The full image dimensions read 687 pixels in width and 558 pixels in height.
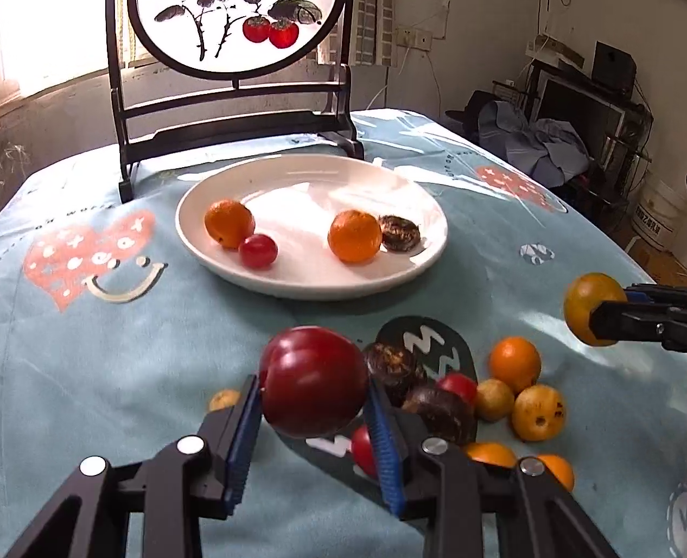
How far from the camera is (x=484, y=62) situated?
1.184m

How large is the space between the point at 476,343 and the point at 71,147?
1.167 meters

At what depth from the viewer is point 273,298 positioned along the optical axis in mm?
249

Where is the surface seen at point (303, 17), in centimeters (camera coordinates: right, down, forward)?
(-4.5, -37.1, 36.1)

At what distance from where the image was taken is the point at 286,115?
1.557ft

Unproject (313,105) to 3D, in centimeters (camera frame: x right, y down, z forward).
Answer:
(-9.4, -62.8, 108.5)

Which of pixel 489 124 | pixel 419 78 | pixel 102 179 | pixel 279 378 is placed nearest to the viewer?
pixel 279 378

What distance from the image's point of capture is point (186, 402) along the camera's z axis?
175mm

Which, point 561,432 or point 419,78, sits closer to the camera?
point 561,432

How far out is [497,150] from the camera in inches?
40.87

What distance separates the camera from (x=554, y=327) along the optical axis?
25.4 cm

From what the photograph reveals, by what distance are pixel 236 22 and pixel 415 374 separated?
1.559 ft

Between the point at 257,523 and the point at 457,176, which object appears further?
the point at 457,176

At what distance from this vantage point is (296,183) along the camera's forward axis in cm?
39.2

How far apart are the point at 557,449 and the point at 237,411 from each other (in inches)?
8.38

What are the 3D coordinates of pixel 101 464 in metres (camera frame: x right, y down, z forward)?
(-0.058, 0.045, 0.056)

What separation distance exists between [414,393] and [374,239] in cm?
14.2

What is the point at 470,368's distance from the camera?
22.2cm

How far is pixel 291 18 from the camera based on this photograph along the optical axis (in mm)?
358

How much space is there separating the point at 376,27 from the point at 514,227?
2.863 feet

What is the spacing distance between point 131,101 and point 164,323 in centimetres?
95.7

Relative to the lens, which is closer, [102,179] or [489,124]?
[102,179]

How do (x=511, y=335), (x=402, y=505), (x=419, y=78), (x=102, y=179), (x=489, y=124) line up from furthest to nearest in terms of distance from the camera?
(x=419, y=78) → (x=489, y=124) → (x=102, y=179) → (x=511, y=335) → (x=402, y=505)
